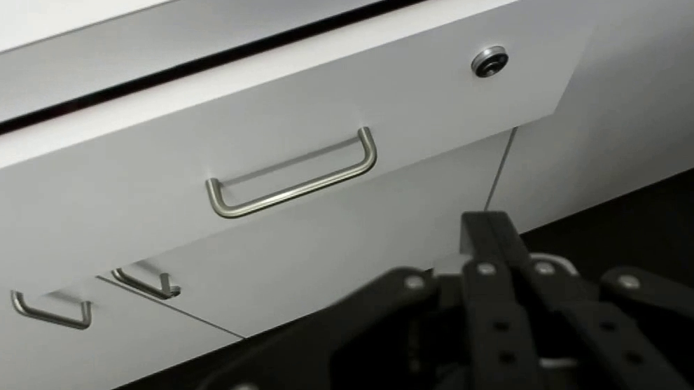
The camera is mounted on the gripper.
The distance between the lens and pixel (689, 226) is 970mm.
The distance between the lens and pixel (245, 330) is 879mm.
The distance between the lens and pixel (290, 101) is 281mm.
The distance between the lens and pixel (28, 8) is 228mm.
The distance between the lens and pixel (674, 72) is 506mm.
The distance between the lens and pixel (211, 33) is 248mm.
